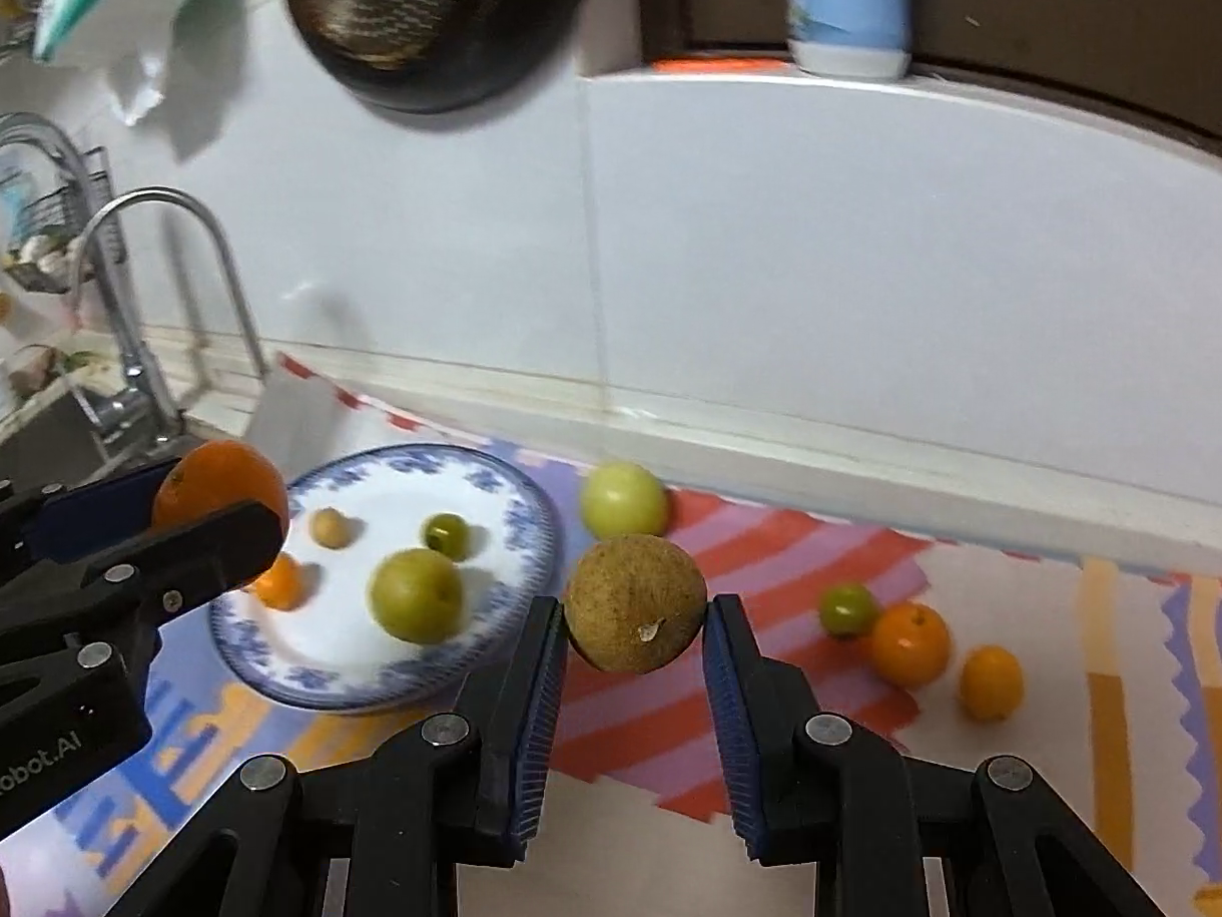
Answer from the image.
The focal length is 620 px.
Considering true physical size, which is larger: the brownish round fruit located at column 638, row 596 or the big yellow-green fruit located at column 416, row 591? the big yellow-green fruit
To get to the brownish round fruit located at column 638, row 596 in this view, which way must the blue-patterned plate located at column 322, row 655 slide, left or right? right
What depth direction, closer to the camera or farther from it, takes the brownish round fruit located at column 638, row 596 to the big yellow-green fruit located at column 416, row 591? farther
State whether the brownish round fruit located at column 638, row 596 lies to the right or left of the big yellow-green fruit located at column 416, row 591 as seen in the image. right
